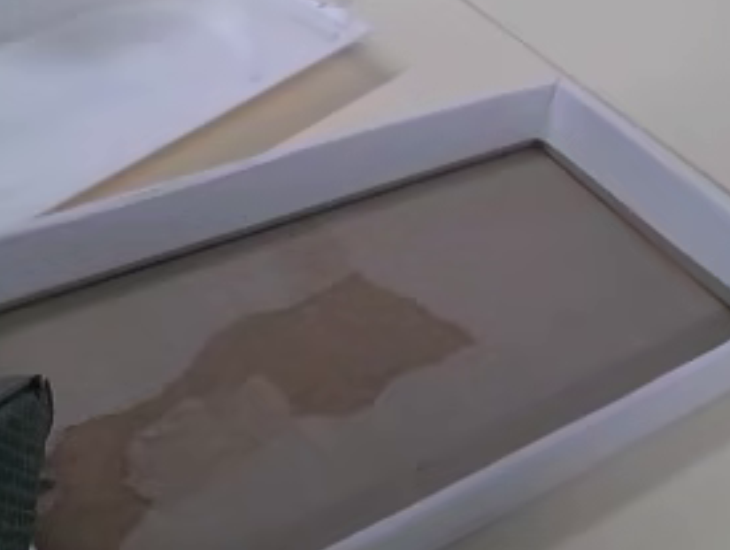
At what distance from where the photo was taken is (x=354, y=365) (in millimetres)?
219

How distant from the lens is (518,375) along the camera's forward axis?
0.225 meters

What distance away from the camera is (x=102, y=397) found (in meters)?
0.202

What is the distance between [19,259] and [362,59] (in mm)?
135

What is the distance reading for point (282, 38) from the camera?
31.6 cm

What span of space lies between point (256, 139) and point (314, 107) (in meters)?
0.024

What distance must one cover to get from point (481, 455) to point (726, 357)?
0.059 meters

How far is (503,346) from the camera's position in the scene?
0.758 ft

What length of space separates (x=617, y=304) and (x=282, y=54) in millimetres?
125

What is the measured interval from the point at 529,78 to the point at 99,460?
7.43 inches

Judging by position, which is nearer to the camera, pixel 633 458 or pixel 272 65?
pixel 633 458

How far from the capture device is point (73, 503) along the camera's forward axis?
18.2 cm

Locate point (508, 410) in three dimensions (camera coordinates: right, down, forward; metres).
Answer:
(0.029, 0.028, 0.217)

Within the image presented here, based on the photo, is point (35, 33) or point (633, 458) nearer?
point (633, 458)

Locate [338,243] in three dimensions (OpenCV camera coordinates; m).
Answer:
(-0.006, -0.007, 0.249)

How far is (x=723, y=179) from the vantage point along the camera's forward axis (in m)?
0.297

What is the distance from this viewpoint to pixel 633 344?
9.41 inches

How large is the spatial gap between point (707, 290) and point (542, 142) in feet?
0.216

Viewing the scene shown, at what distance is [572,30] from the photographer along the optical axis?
35.0 cm

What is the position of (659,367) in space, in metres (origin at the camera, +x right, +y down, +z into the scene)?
(0.065, 0.021, 0.234)
